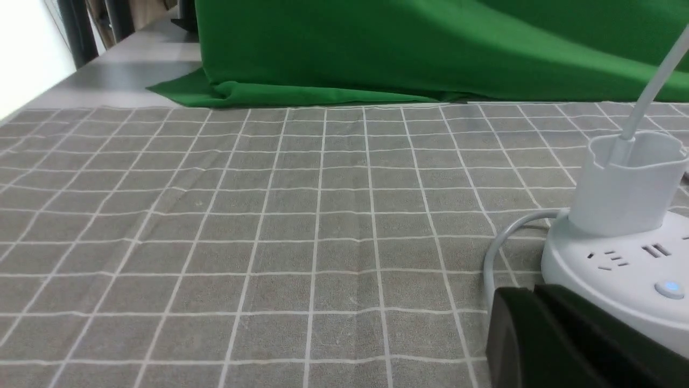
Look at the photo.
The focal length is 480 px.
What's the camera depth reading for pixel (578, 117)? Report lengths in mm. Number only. 576
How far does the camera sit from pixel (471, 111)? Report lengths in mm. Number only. 596
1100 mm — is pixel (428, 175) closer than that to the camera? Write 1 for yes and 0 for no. 1
